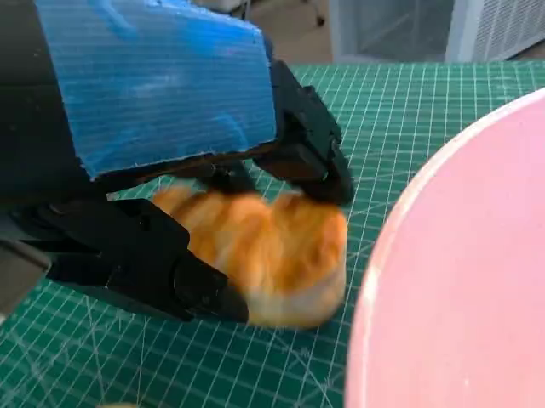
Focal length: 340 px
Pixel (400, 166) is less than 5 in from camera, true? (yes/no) No.
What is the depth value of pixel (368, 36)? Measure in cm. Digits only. 143.0
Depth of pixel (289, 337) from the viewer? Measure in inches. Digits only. 6.0
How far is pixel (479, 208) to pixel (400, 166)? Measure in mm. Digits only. 121
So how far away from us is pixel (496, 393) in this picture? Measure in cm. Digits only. 10.9
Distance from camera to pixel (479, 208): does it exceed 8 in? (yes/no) No.
